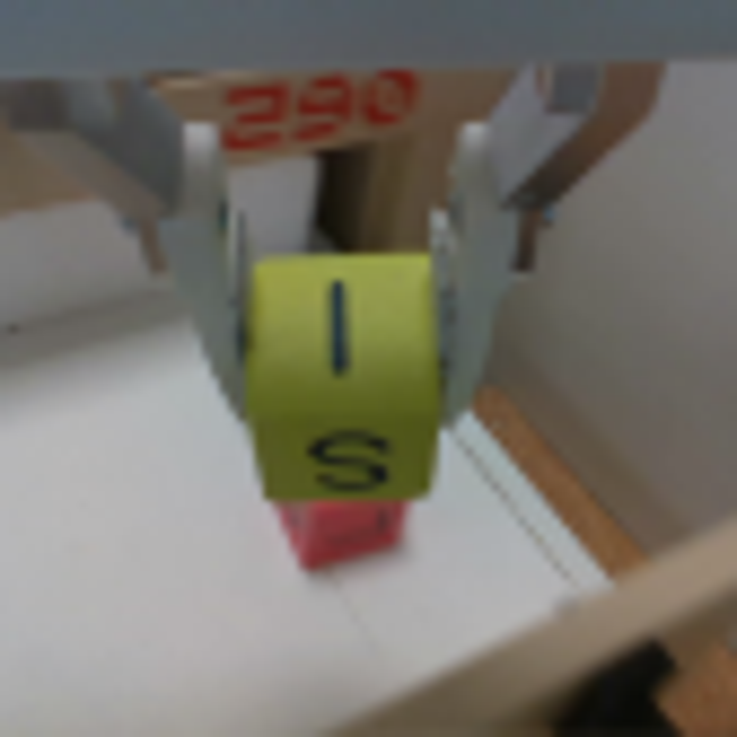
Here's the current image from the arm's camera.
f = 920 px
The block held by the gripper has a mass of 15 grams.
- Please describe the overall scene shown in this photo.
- A gripper holds a yellow-green block marked with dark characters above a white surface. A pink or red block rests on the surface below it. In the background, there is a brown cardboard surface with red printing, and a light-coloured edge crosses the lower right corner.
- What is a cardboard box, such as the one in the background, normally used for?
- Storing or shipping goods
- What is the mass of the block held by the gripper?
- The block held by the gripper has a mass of 15 grams.
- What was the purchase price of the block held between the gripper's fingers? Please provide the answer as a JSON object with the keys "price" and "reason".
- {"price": null, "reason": "The purchase price cannot be determined from the photo."}
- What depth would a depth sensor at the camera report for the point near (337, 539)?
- 29.7 centimeters
